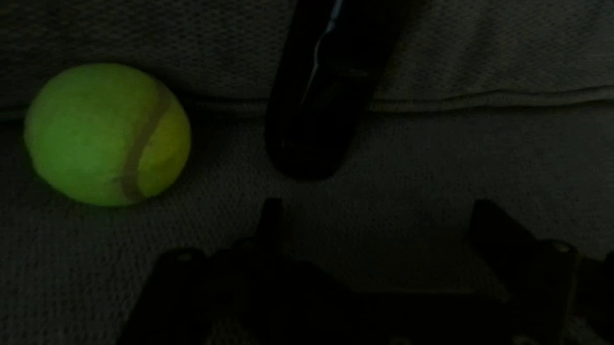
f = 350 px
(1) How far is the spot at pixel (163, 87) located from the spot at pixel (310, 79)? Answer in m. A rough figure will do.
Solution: The estimated distance from the spot at pixel (310, 79) to the spot at pixel (163, 87) is 0.06 m.
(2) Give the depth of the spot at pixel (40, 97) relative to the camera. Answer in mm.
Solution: The distance from the camera to the spot at pixel (40, 97) is 134 mm.
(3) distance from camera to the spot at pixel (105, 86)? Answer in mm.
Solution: The camera sees the spot at pixel (105, 86) at a depth of 135 mm.
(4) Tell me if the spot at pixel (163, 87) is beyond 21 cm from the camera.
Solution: no
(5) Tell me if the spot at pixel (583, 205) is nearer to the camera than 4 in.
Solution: no
